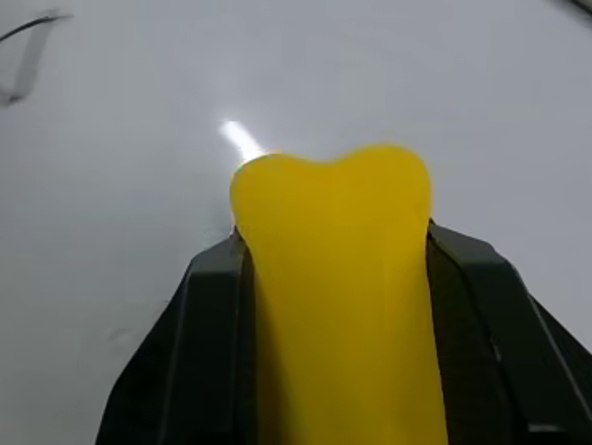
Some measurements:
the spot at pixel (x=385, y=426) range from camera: 3.2 inches
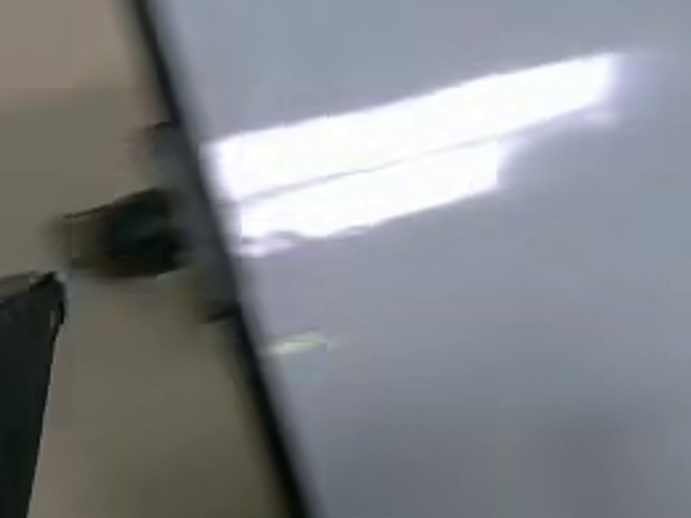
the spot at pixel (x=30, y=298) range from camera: 3.9 inches
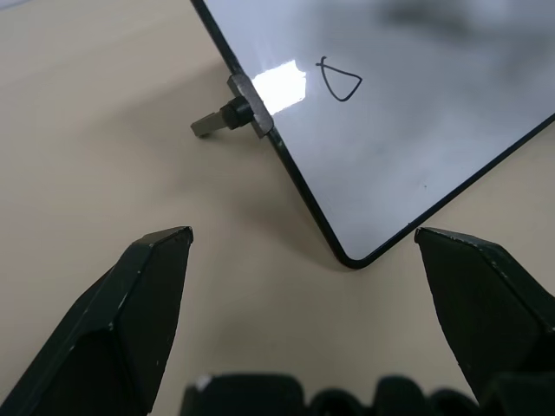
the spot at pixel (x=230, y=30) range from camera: 5.6 inches
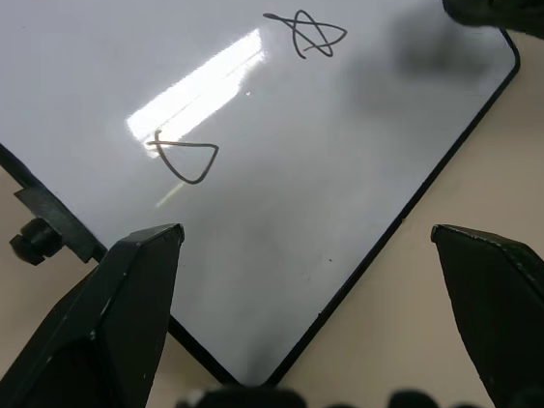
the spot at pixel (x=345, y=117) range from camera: 7.4 inches
